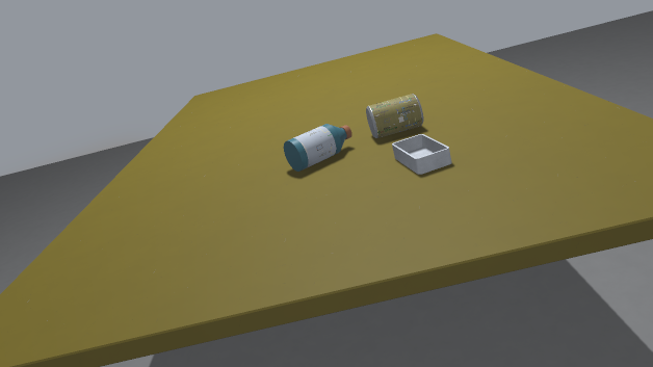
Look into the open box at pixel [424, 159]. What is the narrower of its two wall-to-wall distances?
2.4 inches
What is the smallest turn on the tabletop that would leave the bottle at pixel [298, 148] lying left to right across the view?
35°
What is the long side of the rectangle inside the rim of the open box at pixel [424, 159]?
4.3 inches
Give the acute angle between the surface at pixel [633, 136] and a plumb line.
90°
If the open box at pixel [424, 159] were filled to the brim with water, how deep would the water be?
1.0 inches
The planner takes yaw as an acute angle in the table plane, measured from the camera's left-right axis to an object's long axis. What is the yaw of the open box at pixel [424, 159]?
75°
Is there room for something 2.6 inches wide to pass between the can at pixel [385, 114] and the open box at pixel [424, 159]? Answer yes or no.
yes
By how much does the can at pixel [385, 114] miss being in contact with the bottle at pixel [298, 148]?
1.9 inches
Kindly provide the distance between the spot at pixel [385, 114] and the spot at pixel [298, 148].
8.1 inches
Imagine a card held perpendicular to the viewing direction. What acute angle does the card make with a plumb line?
21°
